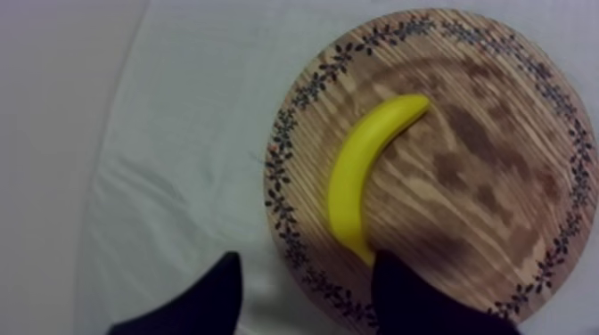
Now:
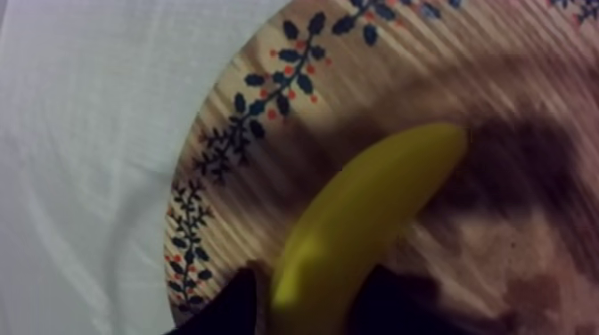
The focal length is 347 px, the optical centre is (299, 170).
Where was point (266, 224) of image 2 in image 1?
[323, 127]
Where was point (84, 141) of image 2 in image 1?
[219, 96]
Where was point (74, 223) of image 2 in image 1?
[197, 145]
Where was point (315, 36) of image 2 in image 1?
[348, 51]
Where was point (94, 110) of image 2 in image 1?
[230, 79]
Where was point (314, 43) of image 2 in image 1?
[348, 54]
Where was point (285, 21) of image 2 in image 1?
[336, 45]
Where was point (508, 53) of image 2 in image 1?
[424, 57]
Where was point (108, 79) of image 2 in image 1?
[242, 65]
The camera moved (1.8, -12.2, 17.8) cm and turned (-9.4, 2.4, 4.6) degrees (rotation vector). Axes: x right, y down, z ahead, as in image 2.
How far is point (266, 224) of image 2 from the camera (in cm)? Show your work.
In image 1: (323, 127)
Lens distortion: small
Corrected for the turn = (323, 127) rotated by (9.4, -2.4, -4.6) degrees = (303, 66)
Shift in y = 66 - 224 = -158 px
Pixels from centre = 66 - 170 = -104 px
Depth = (focal length × move down - pixels from centre × move ahead) / shift = (347 × (-12.2) - (-104) × 17.8) / (-158) = (-4233.4 - (-1851.2)) / (-158) = -2382.2 / (-158) = 15.1 cm
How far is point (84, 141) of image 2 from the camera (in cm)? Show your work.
In image 1: (219, 96)
Lens distortion: too large to triangulate
Estimated depth ≈ 18.7 cm
